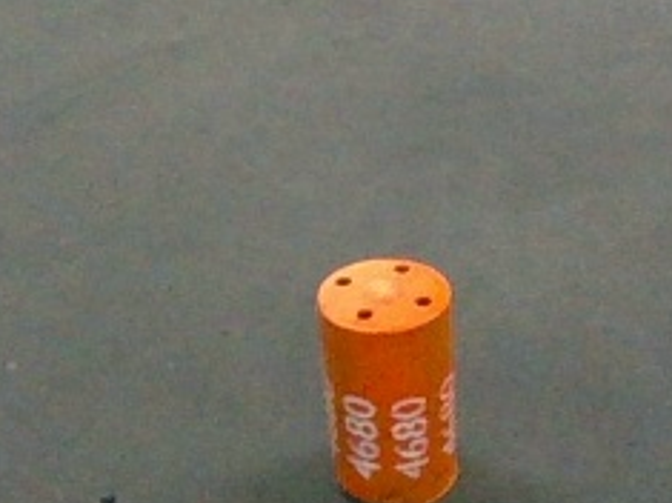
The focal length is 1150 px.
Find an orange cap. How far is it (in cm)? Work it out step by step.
Pixel: (387, 307)
Endpoints: (327, 387), (453, 382)
Size in the image = sqrt((453 - 327)^2 + (387 - 382)^2) = 126 px
Actual size: about 4.1 cm
Distance = focal length * actual size / size in the image = 1150 * 4.1 / 126 = 37.4 cm
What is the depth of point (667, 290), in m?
0.525
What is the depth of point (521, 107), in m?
0.723
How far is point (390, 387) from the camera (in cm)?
36.7
